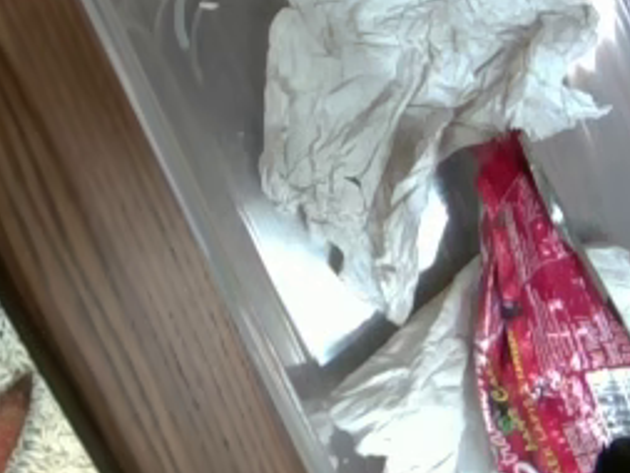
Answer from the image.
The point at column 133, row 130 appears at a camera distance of 29.1 cm.
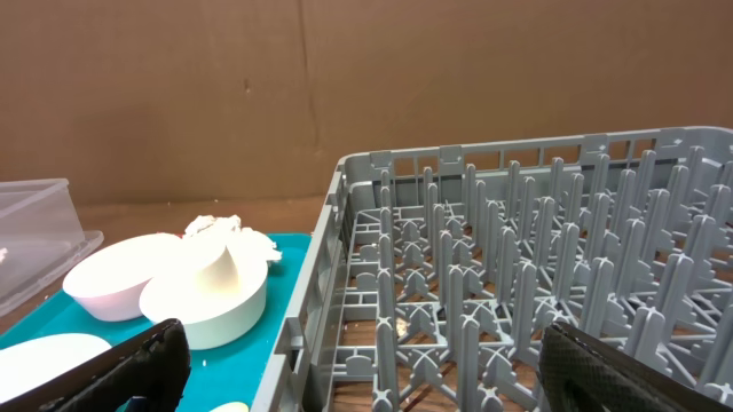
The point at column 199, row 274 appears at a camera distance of 32.1 cm.
